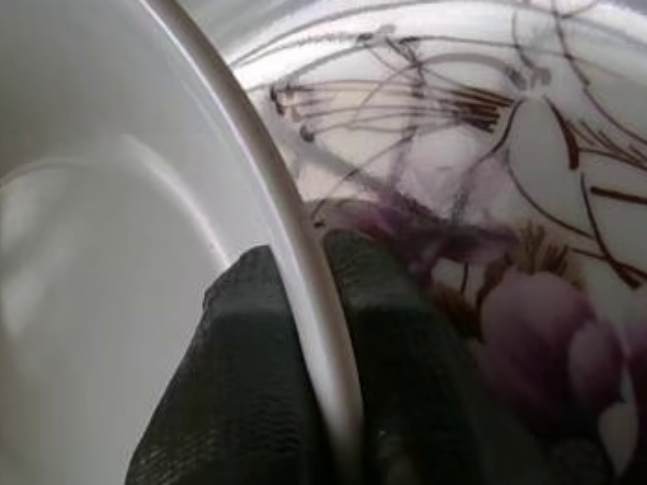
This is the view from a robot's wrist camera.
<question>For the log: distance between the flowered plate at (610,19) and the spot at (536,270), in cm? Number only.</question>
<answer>3.7</answer>
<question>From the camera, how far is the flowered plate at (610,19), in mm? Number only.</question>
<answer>109</answer>
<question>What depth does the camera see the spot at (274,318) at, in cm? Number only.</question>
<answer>6.7</answer>
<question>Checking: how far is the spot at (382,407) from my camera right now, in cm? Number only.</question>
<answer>6.2</answer>
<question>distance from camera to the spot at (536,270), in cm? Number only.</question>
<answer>11.0</answer>
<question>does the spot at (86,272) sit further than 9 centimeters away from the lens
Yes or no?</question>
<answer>yes</answer>
